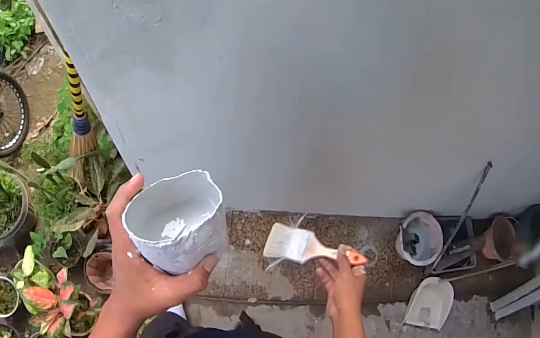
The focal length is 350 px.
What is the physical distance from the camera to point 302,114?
3.089ft

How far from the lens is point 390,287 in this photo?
158.8cm

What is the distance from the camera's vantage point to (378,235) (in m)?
1.668

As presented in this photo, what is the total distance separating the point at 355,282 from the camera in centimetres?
57.2

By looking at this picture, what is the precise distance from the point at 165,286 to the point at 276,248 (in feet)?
1.226

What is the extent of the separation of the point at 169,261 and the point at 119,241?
0.056 meters

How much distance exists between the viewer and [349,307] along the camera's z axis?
1.797ft

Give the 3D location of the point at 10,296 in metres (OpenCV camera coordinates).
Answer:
(-1.153, 0.627, 1.202)

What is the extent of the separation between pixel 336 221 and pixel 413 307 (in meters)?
0.603

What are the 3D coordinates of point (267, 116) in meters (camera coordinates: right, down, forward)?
(-0.006, -0.140, 0.947)

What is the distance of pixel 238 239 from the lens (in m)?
1.545

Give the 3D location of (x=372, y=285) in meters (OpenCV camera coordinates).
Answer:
(0.515, 0.553, 1.574)

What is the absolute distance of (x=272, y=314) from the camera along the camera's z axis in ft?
4.771

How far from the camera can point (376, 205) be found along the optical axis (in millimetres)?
1542

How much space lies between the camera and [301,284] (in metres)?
1.521

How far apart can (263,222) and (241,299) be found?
36.6 centimetres
